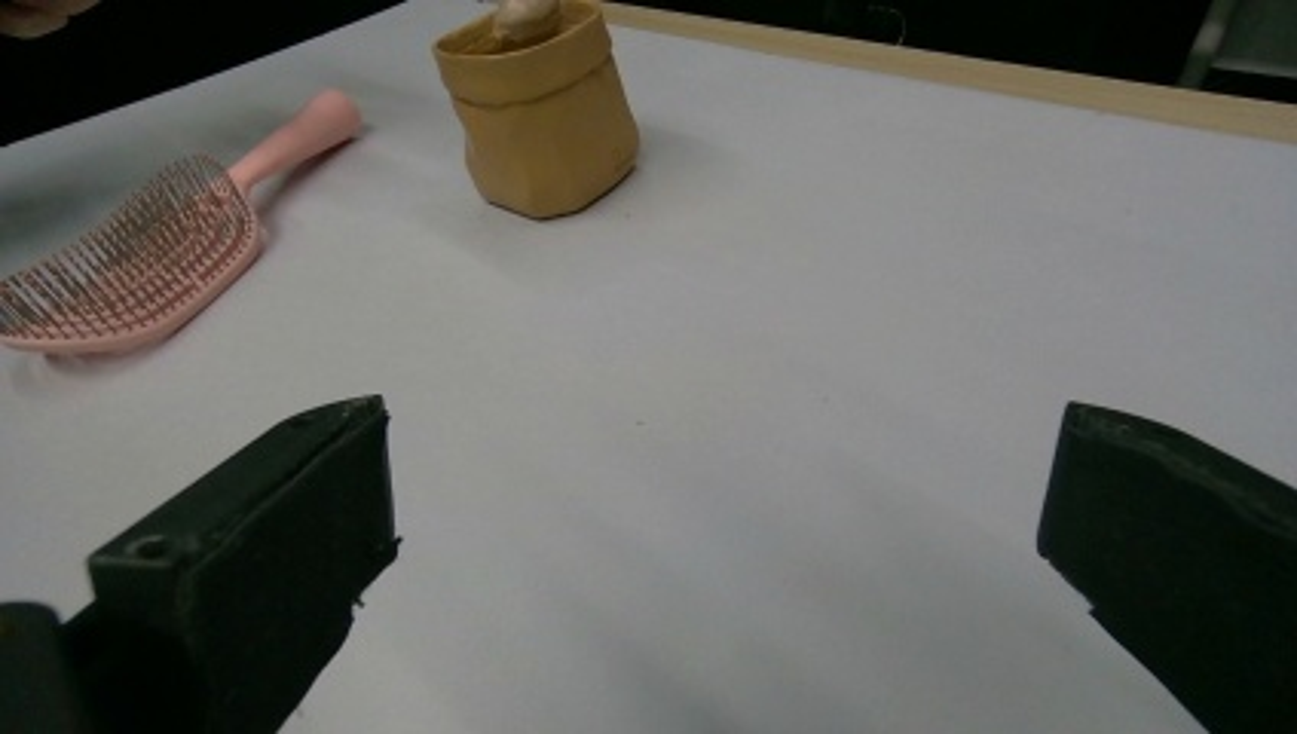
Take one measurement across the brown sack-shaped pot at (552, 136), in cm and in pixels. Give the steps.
Real size ~ 7.3 cm
Edges: (523, 50), (570, 211)
Size in pixels = sqrt((570 - 523)**2 + (211 - 50)**2) = 168 px
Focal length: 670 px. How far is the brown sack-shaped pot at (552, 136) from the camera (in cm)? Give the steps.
Distance = focal length * real size / size in pixels = 670 * 7.3 / 168 = 29.1 cm
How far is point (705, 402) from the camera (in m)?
0.222
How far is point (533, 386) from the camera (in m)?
0.238
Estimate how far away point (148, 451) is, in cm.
24.1
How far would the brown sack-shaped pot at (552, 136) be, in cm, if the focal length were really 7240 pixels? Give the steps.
Distance = focal length * real size / size in pixels = 7240 * 7.3 / 168 = 314.6 cm
